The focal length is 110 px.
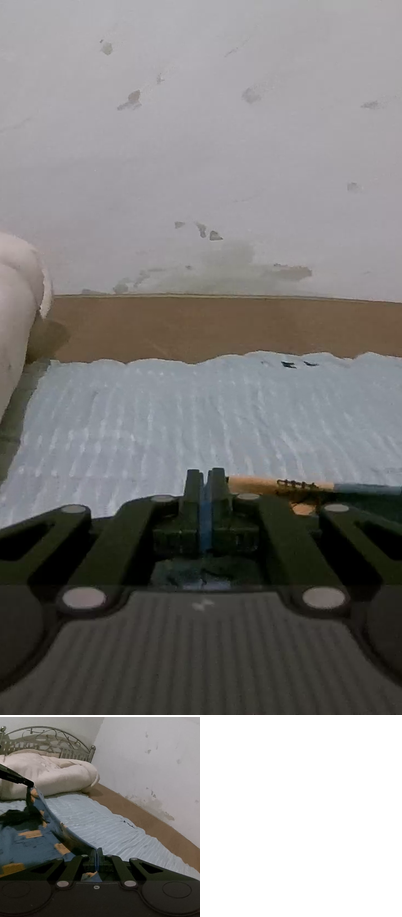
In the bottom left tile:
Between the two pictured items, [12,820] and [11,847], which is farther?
[12,820]

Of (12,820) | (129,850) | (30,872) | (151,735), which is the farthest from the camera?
(151,735)

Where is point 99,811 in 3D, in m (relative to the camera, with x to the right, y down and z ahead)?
(-0.001, -0.033, 0.643)

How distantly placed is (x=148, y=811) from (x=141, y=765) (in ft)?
1.934

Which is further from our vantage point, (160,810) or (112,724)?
(112,724)

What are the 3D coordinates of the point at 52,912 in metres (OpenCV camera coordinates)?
(-0.019, 0.038, 0.030)

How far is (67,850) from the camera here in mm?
288

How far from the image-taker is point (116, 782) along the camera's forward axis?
156.5 centimetres

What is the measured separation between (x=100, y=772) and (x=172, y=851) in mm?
1529

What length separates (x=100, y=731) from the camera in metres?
1.602

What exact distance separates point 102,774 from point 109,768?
0.164 meters

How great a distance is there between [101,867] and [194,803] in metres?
1.339

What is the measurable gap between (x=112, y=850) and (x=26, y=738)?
1522mm

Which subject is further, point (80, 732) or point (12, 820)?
point (80, 732)

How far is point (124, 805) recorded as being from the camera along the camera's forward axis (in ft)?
3.665

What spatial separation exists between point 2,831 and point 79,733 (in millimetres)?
1767

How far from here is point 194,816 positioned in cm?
94.6

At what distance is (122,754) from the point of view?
1.436 meters

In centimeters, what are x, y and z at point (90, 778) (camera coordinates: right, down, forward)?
(-7.3, -31.9, 89.9)

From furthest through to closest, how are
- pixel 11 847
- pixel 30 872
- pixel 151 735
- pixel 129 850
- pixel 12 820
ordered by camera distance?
pixel 151 735, pixel 129 850, pixel 12 820, pixel 11 847, pixel 30 872

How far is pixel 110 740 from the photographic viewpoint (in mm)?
1521

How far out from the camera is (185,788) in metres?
0.982

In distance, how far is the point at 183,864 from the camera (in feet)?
1.302
